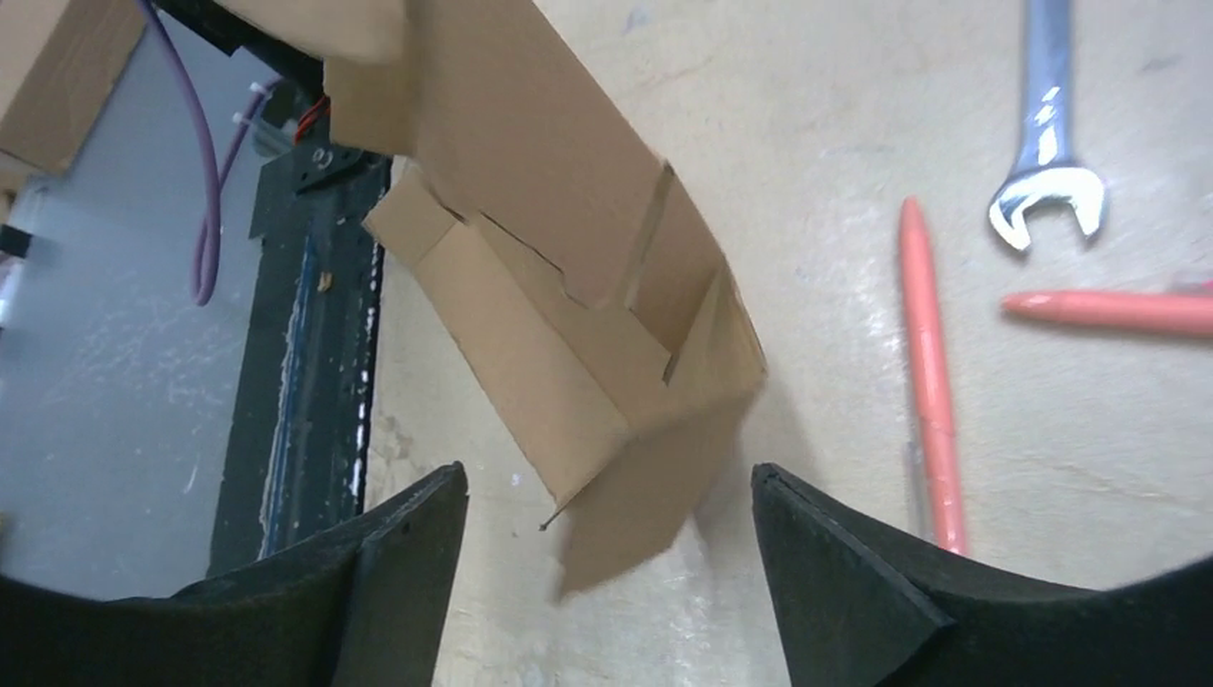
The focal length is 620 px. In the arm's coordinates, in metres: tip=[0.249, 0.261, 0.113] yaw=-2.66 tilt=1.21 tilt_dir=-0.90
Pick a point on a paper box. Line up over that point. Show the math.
Paper box: at (541, 225)
Spot straight below the gripper: (731, 504)
Gap right in the image ≈ 0.010 m, after correcting for the viewing angle (in raw pixels, the point is left of the landing spot)
Gap up in the image ≈ 0.036 m
Image right, in the arm's axes = (cos(yaw), sin(yaw)) = (cos(-2.66), sin(-2.66)) = (-0.886, -0.463)
Image up, in the arm's axes = (-sin(yaw), cos(yaw)) = (0.463, -0.886)
Move = gap right * image right + gap up * image up = 0.010 * (-0.886, -0.463) + 0.036 * (0.463, -0.886) = (0.008, -0.037) m
Target = tip + move = (0.249, 0.261) + (0.008, -0.037) = (0.257, 0.224) m
Distance to move = sqrt(0.008^2 + (-0.037)^2) = 0.038 m
Lined up to begin with (within 0.02 m)? 0.038 >= 0.02, so no
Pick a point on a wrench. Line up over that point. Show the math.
Wrench: at (1050, 179)
Spot straight below the gripper: (731, 504)
Gap right in the image ≈ 0.123 m
Gap up in the image ≈ 0.103 m
Image right, in the arm's axes = (cos(yaw), sin(yaw)) = (cos(-2.66), sin(-2.66)) = (-0.886, -0.463)
Image up, in the arm's axes = (-sin(yaw), cos(yaw)) = (0.463, -0.886)
Move = gap right * image right + gap up * image up = 0.123 * (-0.886, -0.463) + 0.103 * (0.463, -0.886) = (-0.061, -0.148) m
Target = tip + move = (0.249, 0.261) + (-0.061, -0.148) = (0.188, 0.113) m
Distance to move = sqrt((-0.061)^2 + (-0.148)^2) = 0.160 m
Lined up to begin with (within 0.02 m)? 0.160 >= 0.02, so no
